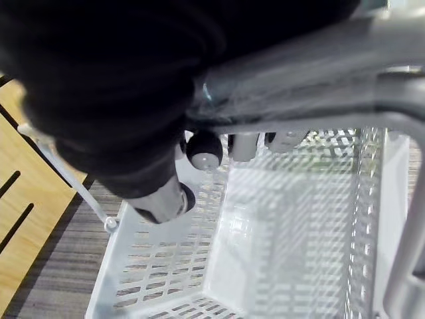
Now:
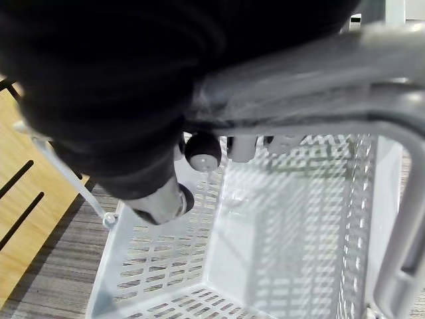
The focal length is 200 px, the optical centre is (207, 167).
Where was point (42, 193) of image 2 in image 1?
[31, 204]
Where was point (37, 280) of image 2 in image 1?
[32, 294]
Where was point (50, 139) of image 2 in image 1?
on the gripper
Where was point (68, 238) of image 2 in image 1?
[62, 248]
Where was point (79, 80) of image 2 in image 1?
on the gripper
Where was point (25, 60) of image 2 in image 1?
on the gripper
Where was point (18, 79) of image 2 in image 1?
on the gripper
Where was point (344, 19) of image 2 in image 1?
on the gripper
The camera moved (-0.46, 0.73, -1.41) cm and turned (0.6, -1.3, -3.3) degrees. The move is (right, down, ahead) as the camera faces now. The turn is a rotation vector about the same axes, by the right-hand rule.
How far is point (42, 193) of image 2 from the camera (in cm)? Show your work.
Same point in image 1: (31, 204)
Lens distortion: small
With the camera's turn undone = (31, 204) rotated by (-0.6, 1.3, 3.3) degrees = (37, 196)
Parallax in x = 37 - 42 = -5 px, too small to triangulate
Estimated depth: about 61.4 cm
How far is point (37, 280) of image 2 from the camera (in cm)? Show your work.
Same point in image 1: (32, 294)
Lens distortion: small
With the camera's turn undone = (32, 294) rotated by (-0.6, 1.3, 3.3) degrees = (32, 284)
Parallax in x = 32 - 37 = -5 px, too small to triangulate
Estimated depth: about 59.6 cm
